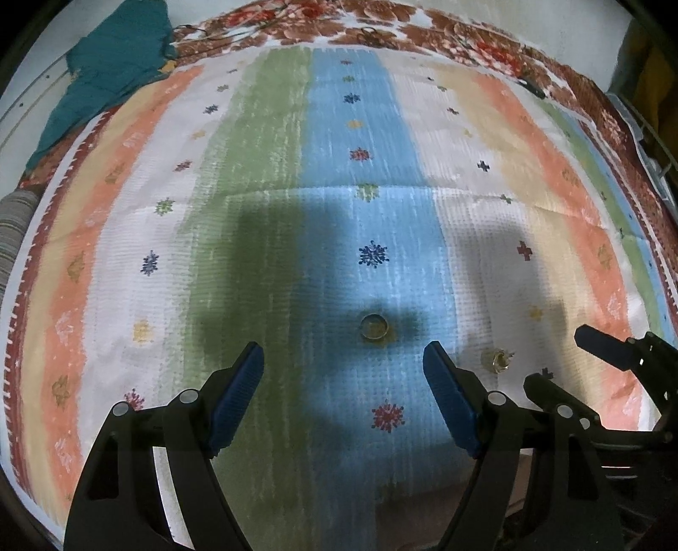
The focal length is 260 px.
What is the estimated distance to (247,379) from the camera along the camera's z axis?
0.097m

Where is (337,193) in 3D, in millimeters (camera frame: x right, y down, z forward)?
(-5, -73, 213)

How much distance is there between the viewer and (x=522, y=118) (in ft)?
1.042

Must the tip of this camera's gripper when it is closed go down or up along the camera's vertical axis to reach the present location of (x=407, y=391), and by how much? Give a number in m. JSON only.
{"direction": "down", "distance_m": 0.040}

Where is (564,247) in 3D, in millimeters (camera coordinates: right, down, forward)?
(243, -35, 209)

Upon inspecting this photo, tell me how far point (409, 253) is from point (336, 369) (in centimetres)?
10.1

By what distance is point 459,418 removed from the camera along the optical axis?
7.4cm

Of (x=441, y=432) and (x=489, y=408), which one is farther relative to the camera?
(x=441, y=432)

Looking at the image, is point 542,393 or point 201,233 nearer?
point 542,393

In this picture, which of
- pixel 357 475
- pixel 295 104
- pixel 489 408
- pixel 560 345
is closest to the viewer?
pixel 489 408

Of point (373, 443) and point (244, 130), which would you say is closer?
point (373, 443)

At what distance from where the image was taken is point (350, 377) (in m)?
0.161

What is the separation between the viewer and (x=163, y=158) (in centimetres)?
22.3

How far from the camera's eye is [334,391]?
156 millimetres

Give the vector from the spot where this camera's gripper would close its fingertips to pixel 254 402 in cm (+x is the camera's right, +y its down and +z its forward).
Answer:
(-5.7, 4.4, 1.7)

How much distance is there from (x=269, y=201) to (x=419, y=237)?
0.127 meters

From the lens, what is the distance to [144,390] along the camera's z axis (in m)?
0.138

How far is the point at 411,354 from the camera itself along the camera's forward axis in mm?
169

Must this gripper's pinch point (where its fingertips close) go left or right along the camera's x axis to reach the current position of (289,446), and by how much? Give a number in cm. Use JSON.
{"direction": "left", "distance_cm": 3.4}

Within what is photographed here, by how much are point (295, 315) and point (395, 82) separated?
0.362 meters

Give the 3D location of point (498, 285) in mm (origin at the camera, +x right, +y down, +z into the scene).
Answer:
(128, 5, 188)

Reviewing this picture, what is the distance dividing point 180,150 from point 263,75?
0.628 feet

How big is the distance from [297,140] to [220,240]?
0.132m

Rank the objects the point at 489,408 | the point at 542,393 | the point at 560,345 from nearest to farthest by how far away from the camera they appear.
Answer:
the point at 489,408 < the point at 542,393 < the point at 560,345

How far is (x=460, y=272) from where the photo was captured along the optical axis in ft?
0.625

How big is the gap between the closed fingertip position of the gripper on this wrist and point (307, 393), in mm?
50

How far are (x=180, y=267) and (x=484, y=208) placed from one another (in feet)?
0.887
